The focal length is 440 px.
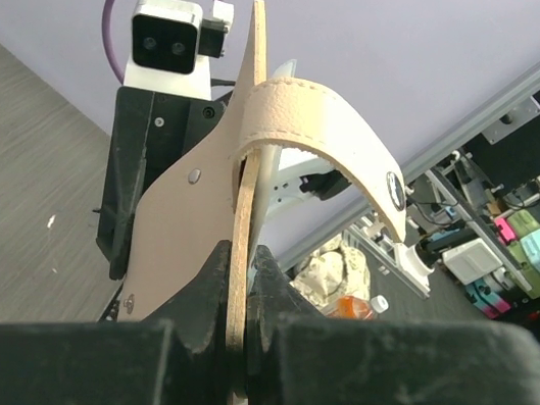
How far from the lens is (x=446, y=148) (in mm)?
843

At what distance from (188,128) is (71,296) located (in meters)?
0.487

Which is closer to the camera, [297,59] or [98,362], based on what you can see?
[98,362]

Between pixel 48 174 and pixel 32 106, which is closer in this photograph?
pixel 48 174

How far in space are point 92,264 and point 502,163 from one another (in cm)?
84.8

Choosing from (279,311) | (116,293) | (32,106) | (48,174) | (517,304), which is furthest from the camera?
(517,304)

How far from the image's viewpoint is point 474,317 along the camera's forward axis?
4377 mm

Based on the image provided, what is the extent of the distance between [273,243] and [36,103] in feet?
1.919

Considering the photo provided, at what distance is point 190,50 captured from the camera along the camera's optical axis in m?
0.274

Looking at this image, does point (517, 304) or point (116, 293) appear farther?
point (517, 304)

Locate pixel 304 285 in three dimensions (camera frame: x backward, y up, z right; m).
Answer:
(-1.042, -0.193, 0.079)

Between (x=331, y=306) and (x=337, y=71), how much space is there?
477 millimetres

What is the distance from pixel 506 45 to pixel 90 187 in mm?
770

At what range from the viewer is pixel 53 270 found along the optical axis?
25.41 inches

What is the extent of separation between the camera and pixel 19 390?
0.098ft

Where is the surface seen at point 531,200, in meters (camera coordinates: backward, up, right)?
(-4.594, 0.023, 2.643)

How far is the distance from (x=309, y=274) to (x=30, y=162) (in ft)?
2.084

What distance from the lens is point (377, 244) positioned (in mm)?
1546

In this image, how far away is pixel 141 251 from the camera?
19.9 centimetres

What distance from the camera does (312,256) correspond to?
1056 mm

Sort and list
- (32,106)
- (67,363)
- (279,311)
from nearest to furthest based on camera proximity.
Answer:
(67,363), (279,311), (32,106)

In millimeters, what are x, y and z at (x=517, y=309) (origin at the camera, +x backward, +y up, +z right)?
(-4491, -1057, 2434)

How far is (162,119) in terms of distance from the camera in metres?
0.269
